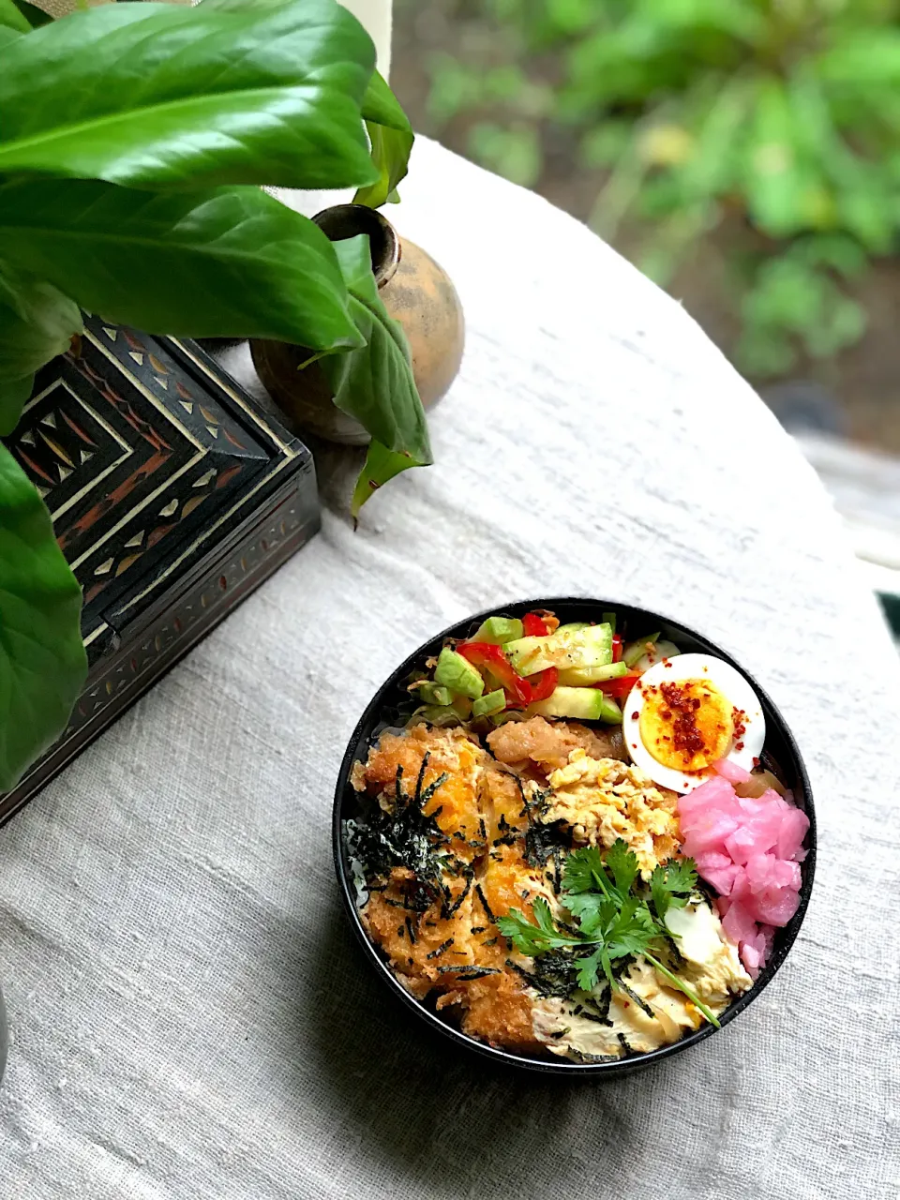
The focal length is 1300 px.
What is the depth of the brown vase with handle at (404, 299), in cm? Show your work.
Endpoints: (409, 240), (311, 434)
True size: about 7.5 cm
Size in pixels = sqrt((409 - 311)^2 + (434 - 240)^2) = 217 px
Depth = focal length * true size / size in pixels = 1300 * 7.5 / 217 = 44.9 cm
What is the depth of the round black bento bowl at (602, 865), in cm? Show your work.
Endpoints: (332, 835), (815, 835)
True size: about 15.7 cm
Size in pixels = 815 - 332 = 483 px
Depth = focal length * true size / size in pixels = 1300 * 15.7 / 483 = 42.3 cm
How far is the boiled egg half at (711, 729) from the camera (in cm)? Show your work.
Endpoints: (622, 725), (765, 725)
True size: about 4.8 cm
Size in pixels = 765 - 622 = 143 px
Depth = focal length * true size / size in pixels = 1300 * 4.8 / 143 = 43.6 cm
